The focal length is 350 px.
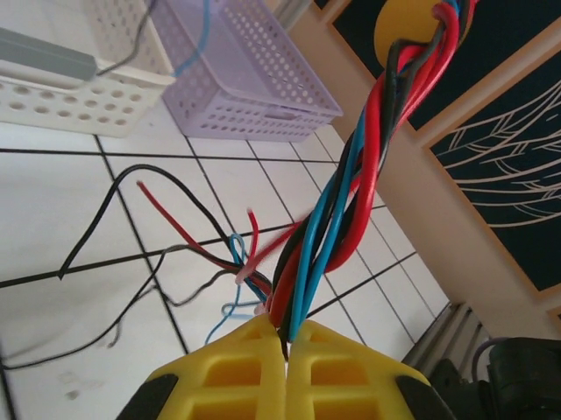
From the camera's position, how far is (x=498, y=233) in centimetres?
60.2

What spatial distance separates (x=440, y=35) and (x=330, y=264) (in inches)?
2.40

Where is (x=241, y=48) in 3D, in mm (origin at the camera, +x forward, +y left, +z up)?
(611, 66, 290)

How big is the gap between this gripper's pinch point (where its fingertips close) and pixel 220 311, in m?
0.202

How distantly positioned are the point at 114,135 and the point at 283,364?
300 millimetres

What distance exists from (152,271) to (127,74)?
0.145m

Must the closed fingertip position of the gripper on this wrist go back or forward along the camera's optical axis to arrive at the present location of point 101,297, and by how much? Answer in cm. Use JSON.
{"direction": "forward", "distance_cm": 13.5}

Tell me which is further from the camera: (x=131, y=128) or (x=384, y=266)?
(x=384, y=266)

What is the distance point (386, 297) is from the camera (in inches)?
18.30

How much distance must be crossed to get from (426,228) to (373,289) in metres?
0.280

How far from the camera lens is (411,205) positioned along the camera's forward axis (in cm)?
68.7

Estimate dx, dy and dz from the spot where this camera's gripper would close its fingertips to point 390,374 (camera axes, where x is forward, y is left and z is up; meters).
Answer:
(-0.029, -0.020, 0.004)

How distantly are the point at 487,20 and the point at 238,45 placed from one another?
1.403 ft

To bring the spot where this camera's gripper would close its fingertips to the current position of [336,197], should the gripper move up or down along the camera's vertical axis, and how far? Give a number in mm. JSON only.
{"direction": "up", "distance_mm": 38}

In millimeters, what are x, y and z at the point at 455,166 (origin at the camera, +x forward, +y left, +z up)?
(633, -324, 83)

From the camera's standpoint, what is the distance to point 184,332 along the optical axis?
253mm

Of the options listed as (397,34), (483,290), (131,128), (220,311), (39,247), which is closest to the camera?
(39,247)

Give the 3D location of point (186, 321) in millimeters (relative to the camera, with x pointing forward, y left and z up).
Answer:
(259, 69, -82)

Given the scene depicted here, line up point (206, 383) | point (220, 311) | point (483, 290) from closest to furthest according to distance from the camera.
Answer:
point (206, 383) < point (220, 311) < point (483, 290)

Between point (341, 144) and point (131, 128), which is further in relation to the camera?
point (341, 144)

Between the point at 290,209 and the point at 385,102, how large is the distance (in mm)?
361

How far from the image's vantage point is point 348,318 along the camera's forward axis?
1.268 feet

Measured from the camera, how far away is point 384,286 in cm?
47.9

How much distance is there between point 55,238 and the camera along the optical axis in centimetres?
23.1

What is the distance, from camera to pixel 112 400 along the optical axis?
201 millimetres

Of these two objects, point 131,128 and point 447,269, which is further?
point 447,269

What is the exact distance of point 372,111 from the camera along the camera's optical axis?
75 mm
